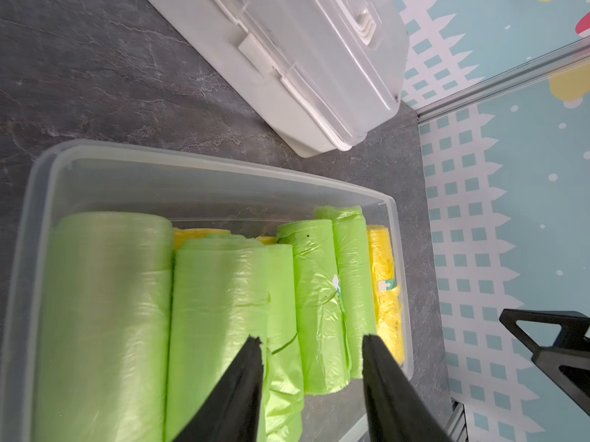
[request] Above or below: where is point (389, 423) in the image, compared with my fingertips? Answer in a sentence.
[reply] Point (389, 423) appears below the fingertips in the image.
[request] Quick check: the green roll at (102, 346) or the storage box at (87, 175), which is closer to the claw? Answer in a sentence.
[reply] It would be the green roll.
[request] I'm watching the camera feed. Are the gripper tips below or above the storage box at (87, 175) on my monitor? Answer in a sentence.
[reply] In the frame, the gripper tips are below the storage box at (87, 175).
